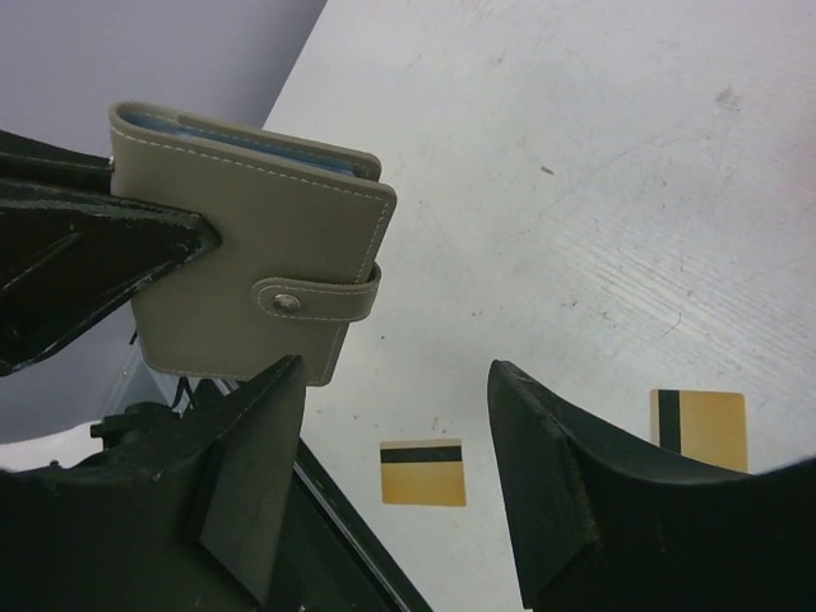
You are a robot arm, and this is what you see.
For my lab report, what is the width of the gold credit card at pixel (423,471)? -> 52mm
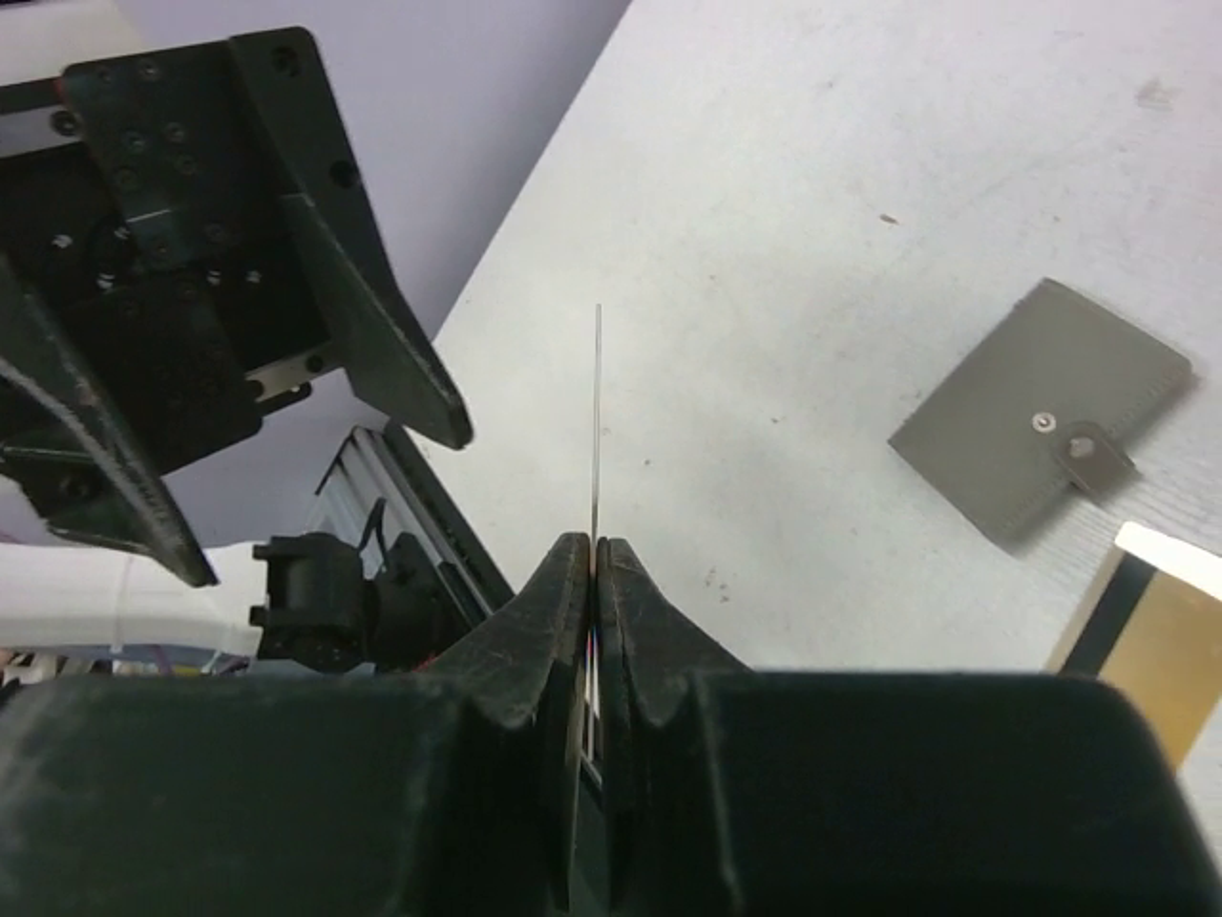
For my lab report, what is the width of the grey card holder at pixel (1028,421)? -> 103mm
